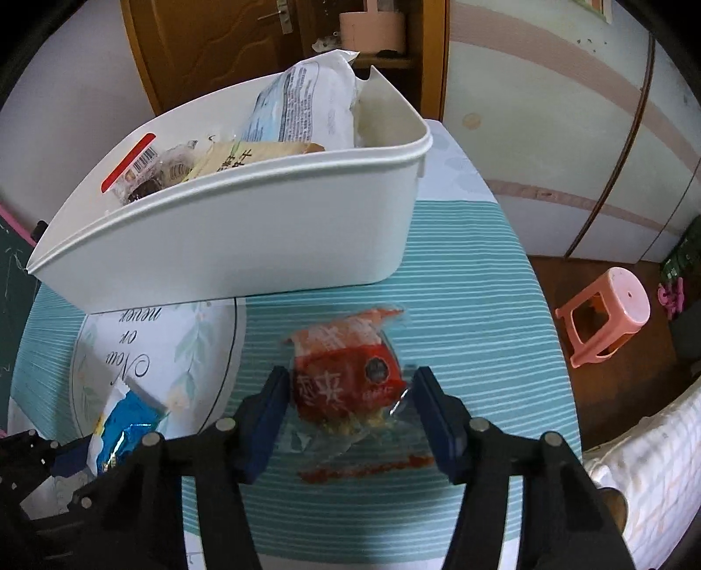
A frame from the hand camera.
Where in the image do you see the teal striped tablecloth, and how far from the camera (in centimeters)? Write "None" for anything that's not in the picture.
(460,285), 15 cm

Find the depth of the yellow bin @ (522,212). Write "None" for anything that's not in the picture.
None

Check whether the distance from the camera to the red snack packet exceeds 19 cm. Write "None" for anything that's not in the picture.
nope

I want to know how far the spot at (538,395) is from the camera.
11 cm

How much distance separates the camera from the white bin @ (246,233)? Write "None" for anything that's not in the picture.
11 cm

